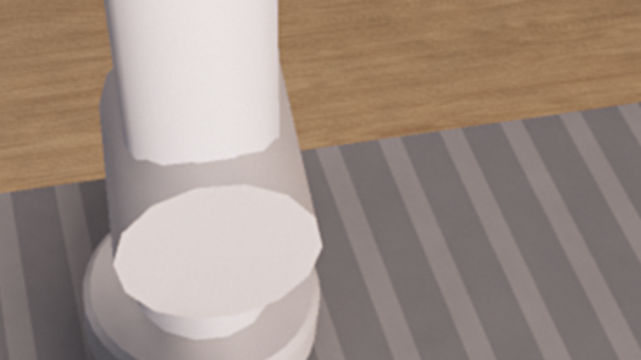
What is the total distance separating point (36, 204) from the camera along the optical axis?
0.835 m

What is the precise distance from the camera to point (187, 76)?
590 mm

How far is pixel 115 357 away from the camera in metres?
0.728

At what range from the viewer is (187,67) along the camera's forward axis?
58.6 centimetres

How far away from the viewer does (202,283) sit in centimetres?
67.3

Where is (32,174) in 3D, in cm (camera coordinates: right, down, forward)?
(-40.9, -0.8, 191.2)

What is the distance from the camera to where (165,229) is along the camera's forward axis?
63.7cm

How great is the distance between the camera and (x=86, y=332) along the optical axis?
2.506ft

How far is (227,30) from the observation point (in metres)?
0.576

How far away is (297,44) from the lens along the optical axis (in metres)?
2.144
